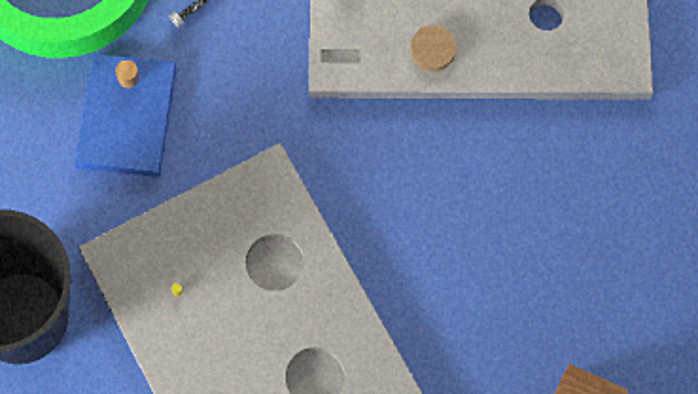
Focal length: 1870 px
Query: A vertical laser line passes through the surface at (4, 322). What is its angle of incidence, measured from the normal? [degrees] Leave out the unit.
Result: 0
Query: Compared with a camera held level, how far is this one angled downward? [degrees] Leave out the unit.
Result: 73
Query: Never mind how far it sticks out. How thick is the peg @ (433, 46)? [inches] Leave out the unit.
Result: 1
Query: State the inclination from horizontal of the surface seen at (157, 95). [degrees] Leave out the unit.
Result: 1
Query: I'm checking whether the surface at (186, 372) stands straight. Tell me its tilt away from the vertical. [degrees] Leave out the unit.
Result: 90
